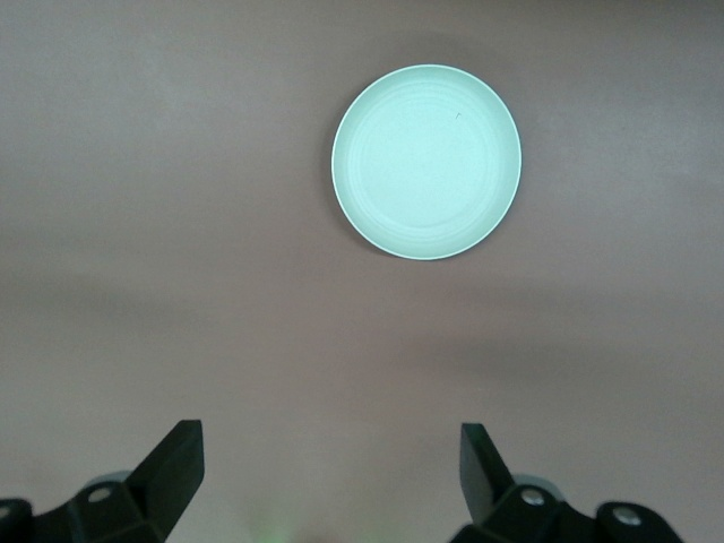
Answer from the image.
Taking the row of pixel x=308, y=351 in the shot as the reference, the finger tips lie below it.
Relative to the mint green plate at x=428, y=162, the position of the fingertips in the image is lower.
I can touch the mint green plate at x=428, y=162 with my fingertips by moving 9.2 cm to the right, 15.1 cm up and 39.0 cm forward.
